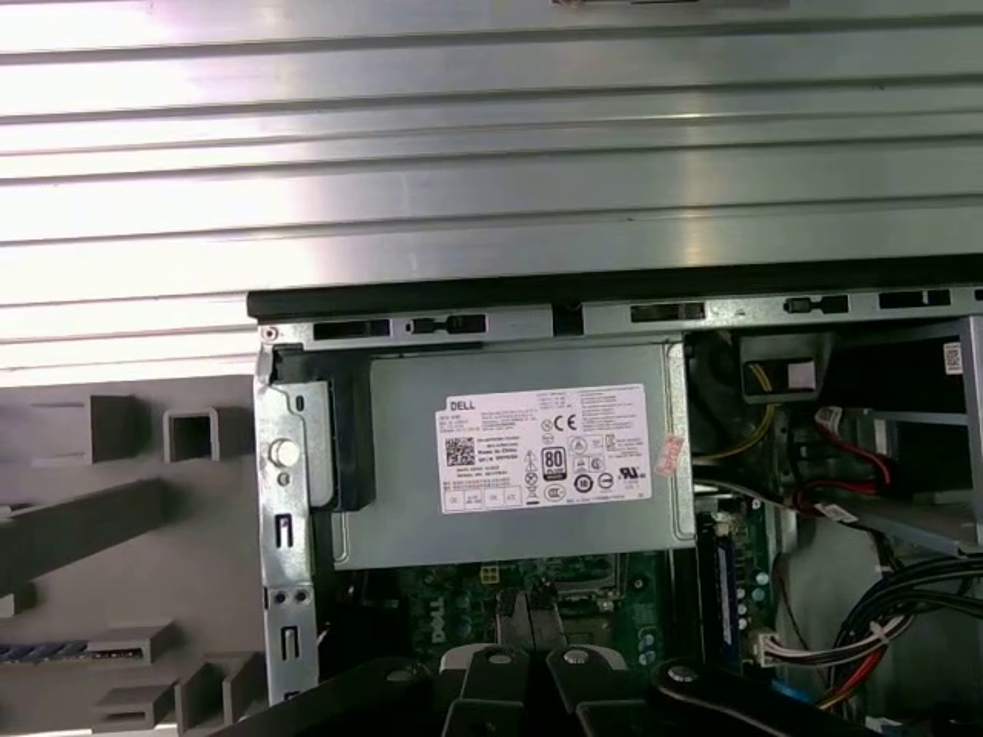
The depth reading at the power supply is 22.4 centimetres.
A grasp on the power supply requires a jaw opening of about 7.6 centimetres.
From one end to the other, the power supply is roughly 11.4 centimetres.
